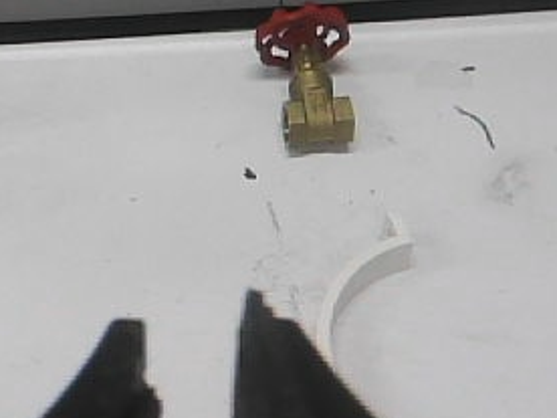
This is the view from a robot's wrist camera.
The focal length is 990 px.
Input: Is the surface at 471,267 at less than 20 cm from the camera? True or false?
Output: false
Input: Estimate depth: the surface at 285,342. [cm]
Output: 11.6
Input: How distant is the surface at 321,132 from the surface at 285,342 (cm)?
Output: 38.3
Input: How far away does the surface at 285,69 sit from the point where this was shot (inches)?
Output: 21.3
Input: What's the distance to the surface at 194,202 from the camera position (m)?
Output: 0.480
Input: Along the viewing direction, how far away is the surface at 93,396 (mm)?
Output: 102
